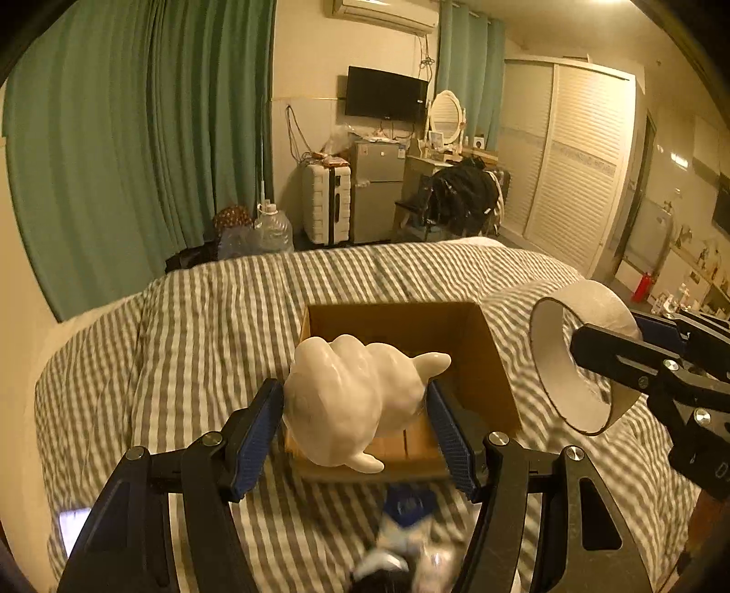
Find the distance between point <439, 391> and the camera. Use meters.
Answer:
0.10m
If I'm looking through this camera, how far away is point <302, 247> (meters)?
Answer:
2.09m
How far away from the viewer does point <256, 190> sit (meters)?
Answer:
2.06m
